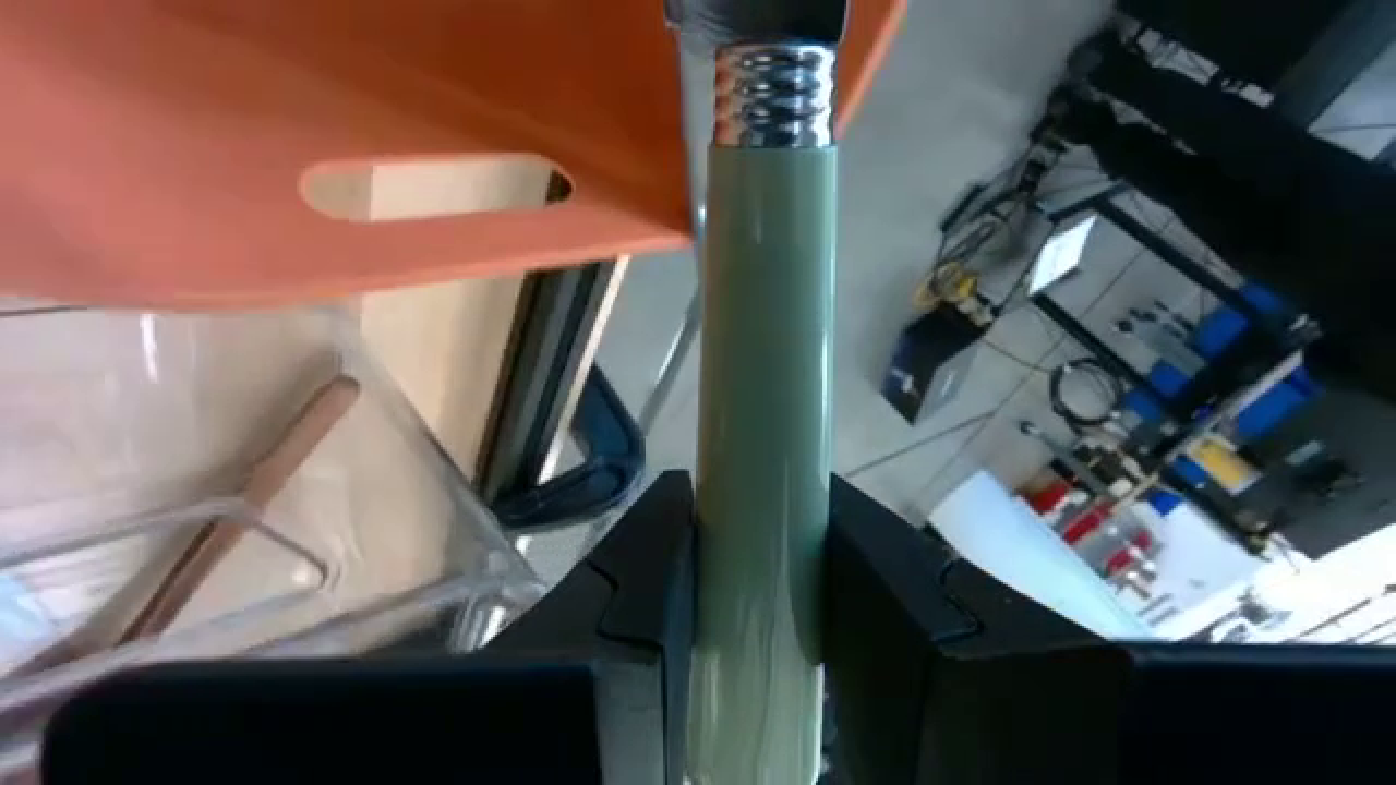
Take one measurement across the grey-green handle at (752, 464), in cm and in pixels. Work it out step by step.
Real size ≈ 1.5 cm
Edge pixels: (699, 463), (828, 467)
Apparent size = sqrt((828 - 699)^2 + (467 - 463)^2) = 129 px
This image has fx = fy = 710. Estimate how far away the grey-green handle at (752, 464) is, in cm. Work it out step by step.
Distance = focal length * real size / apparent size = 710 * 1.5 / 129 = 8.3 cm
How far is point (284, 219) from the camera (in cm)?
10.3
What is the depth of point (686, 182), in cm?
14.5
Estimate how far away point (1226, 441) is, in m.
2.440
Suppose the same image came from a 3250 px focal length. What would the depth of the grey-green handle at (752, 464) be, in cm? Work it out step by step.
Distance = focal length * real size / apparent size = 3250 * 1.5 / 129 = 37.8 cm
